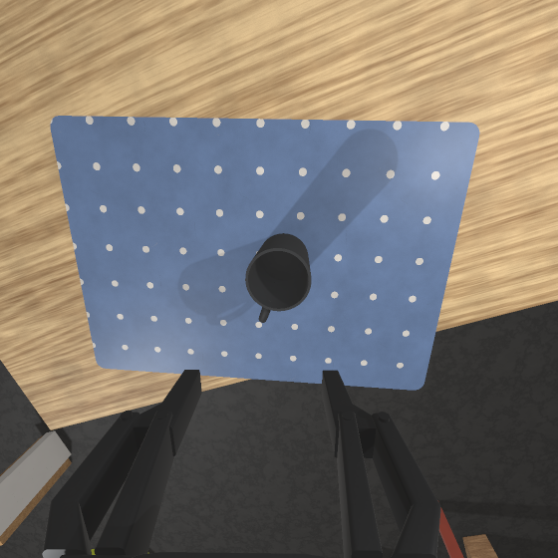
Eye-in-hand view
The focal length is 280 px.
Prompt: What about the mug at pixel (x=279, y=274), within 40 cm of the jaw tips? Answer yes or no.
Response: Yes

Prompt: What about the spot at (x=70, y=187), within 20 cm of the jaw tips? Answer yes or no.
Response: No

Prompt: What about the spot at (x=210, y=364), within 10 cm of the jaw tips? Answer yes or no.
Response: No

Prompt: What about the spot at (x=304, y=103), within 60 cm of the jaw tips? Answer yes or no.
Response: Yes

